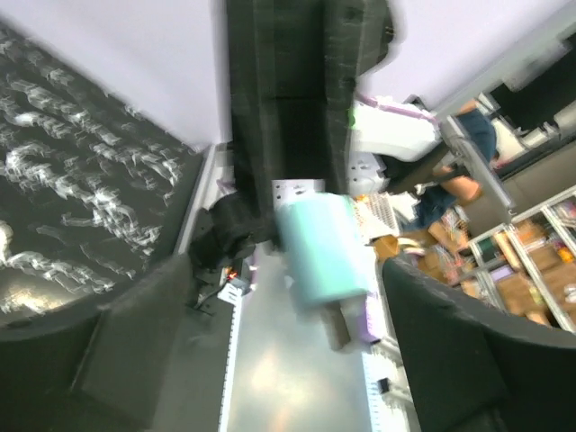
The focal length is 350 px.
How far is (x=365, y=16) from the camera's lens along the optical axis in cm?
17.5

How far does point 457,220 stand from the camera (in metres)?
4.265

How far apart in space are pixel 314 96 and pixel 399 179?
35.0cm

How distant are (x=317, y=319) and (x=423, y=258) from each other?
329.6 centimetres

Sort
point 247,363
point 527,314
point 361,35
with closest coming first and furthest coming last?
point 361,35 < point 247,363 < point 527,314

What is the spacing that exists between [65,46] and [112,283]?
0.465 m

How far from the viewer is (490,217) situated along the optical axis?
4.184m

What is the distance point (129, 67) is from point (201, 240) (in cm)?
38.4

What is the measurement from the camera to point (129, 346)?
96 mm

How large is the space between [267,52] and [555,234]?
409.4 centimetres

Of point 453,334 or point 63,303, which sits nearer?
point 453,334

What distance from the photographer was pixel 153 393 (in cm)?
11.5

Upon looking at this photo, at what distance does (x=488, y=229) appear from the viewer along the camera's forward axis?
4123 millimetres

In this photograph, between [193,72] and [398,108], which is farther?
[193,72]

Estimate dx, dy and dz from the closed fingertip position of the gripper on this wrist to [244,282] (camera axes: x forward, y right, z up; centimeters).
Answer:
(47.3, -7.8, -9.2)

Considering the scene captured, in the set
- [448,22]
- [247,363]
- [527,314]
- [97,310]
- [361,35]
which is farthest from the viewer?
[527,314]

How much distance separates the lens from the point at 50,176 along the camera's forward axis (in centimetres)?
48.0

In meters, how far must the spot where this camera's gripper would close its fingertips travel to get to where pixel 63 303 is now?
0.376

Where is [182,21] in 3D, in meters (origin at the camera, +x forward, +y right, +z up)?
(0.621, -0.191, 0.354)

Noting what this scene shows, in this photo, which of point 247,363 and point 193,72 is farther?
point 193,72

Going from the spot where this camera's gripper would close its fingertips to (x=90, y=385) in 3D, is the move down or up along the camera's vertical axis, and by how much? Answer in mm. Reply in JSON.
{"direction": "down", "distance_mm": 18}

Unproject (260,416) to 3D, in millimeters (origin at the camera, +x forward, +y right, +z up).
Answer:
(508, -42, -287)

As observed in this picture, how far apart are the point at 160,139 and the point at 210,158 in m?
0.114

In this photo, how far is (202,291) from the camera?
54.2 centimetres

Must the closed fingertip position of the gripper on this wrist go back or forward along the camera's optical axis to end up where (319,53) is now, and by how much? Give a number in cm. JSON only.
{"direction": "forward", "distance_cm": 3.7}

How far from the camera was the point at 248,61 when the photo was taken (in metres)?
0.183

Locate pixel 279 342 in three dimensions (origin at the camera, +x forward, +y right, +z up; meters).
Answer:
(0.614, -0.017, -0.216)
